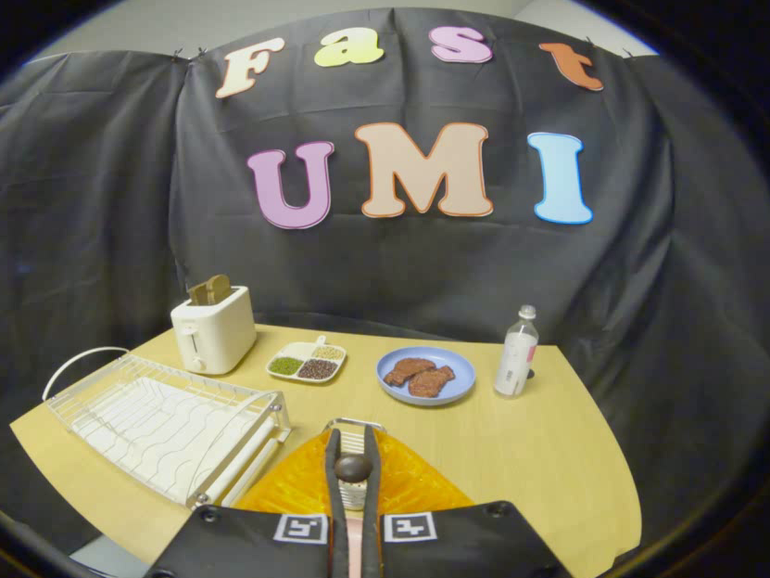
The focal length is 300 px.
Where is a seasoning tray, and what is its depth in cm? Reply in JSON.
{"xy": [305, 352], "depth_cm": 71.8}
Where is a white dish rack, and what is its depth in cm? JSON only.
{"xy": [185, 429], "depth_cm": 42.7}
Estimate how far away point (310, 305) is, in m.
0.957
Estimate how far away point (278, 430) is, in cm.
45.0
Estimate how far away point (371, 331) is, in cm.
93.3
